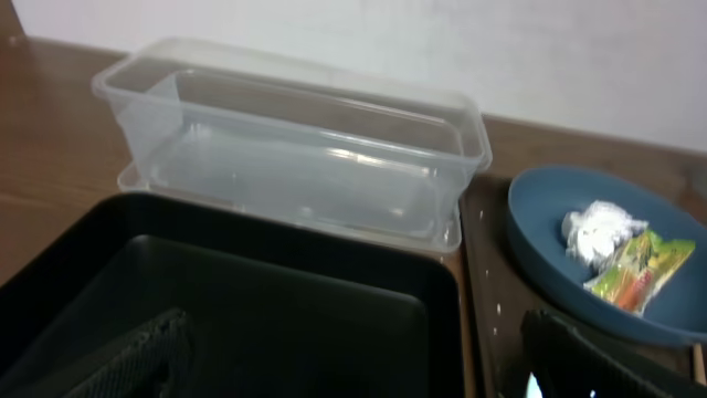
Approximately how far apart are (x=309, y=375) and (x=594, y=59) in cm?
58.1

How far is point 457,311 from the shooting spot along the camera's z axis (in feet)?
0.788

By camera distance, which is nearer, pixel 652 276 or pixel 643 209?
pixel 652 276

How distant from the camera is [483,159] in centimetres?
27.2

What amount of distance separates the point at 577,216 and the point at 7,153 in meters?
0.570

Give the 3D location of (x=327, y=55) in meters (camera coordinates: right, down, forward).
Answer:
(-0.045, -0.223, 0.555)

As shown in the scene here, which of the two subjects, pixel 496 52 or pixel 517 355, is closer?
pixel 517 355

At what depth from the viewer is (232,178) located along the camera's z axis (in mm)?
315

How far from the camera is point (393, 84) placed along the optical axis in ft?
1.197

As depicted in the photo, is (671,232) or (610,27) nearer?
(671,232)

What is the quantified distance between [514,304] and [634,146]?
46.9cm

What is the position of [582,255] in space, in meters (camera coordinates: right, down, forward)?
(0.211, 0.052, 0.332)

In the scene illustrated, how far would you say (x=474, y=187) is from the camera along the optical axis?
1.381ft

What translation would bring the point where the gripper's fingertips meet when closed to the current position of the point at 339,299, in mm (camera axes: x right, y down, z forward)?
(-12, 43, 181)

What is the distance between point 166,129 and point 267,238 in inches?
4.83

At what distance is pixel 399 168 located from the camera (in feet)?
0.914

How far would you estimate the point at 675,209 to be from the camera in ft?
1.166

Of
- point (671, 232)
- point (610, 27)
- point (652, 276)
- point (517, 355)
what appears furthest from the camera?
point (610, 27)

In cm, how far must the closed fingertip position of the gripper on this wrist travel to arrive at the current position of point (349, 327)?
17.4

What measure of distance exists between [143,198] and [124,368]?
0.800ft

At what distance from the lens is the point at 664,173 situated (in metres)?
0.530

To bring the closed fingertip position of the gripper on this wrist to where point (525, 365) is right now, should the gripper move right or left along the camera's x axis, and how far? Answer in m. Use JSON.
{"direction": "right", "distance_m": 0.123}

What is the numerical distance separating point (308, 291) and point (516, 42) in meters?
0.472

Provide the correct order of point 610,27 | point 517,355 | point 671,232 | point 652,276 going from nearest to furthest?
point 517,355 → point 652,276 → point 671,232 → point 610,27

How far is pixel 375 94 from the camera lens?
374 mm

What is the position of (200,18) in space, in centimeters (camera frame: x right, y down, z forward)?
(-23.4, -27.2, 53.4)

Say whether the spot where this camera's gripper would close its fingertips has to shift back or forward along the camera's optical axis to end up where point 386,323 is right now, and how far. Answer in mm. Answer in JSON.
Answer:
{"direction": "forward", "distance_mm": 171}
